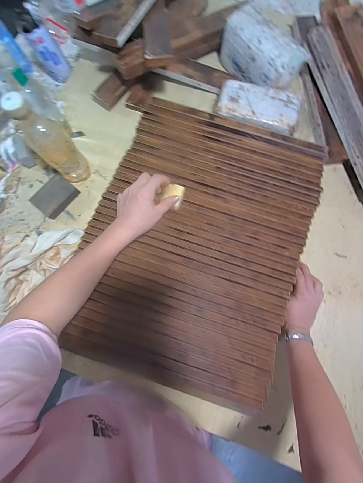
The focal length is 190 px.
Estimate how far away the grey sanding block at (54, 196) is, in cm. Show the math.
Edges: (68, 181), (40, 211)
Actual span ≈ 10.4 cm
Apparent span = √((68 − 40)² + (211 − 181)²) = 41 px
Depth = focal length × actual span ÷ apparent span = 190 × 10.4 ÷ 41 = 48.2 cm
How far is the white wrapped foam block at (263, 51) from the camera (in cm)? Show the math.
Edges: (226, 21), (297, 76)
Actual span ≈ 24.1 cm
Apparent span = √((297 − 226)² + (76 − 21)²) = 90 px
Depth = focal length × actual span ÷ apparent span = 190 × 24.1 ÷ 90 = 50.9 cm
